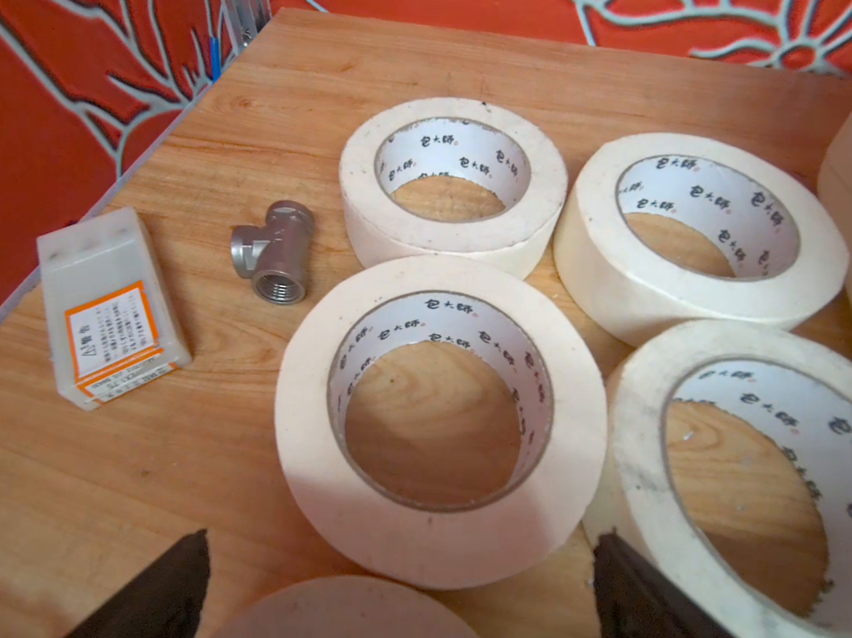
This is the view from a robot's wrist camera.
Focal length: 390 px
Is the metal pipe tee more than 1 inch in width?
Yes.
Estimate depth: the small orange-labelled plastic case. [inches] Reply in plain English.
Roughly 7.0 inches from the viewpoint.
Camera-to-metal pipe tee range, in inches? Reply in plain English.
About 7.5 inches.
